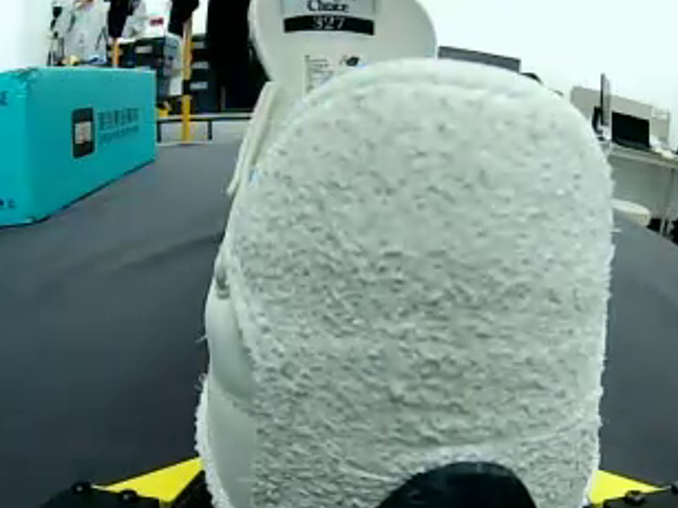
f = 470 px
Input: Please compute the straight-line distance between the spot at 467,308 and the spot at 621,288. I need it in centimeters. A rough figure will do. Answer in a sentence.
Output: The direct distance between the spot at 467,308 and the spot at 621,288 works out to 30 centimeters.
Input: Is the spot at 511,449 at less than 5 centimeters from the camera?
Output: no
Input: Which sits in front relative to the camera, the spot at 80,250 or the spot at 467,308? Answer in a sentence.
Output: The nearer to the camera, of the spot at 80,250 and the spot at 467,308, is the spot at 467,308.
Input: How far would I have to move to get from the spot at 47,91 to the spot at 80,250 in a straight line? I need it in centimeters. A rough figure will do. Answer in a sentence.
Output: The distance of the spot at 47,91 from the spot at 80,250 is about 20 centimeters.
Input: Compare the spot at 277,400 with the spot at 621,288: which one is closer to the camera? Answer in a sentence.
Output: Between the spot at 621,288 and the spot at 277,400, the nearer to the camera turns out to be the spot at 277,400.
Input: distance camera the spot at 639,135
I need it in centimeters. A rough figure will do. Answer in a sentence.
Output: Seen from the camera, the spot at 639,135 lies at a depth of 288 centimeters.
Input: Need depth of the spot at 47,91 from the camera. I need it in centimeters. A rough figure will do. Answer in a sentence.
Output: The spot at 47,91 lies at roughly 39 centimeters from the camera.
